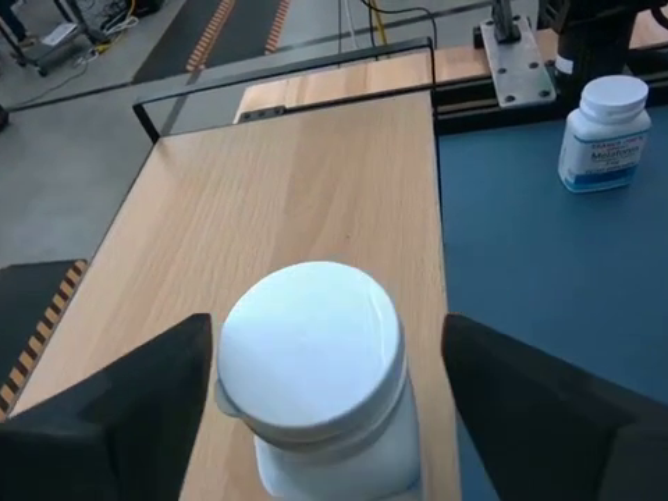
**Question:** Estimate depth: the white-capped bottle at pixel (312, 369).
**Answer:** about 8.8 cm

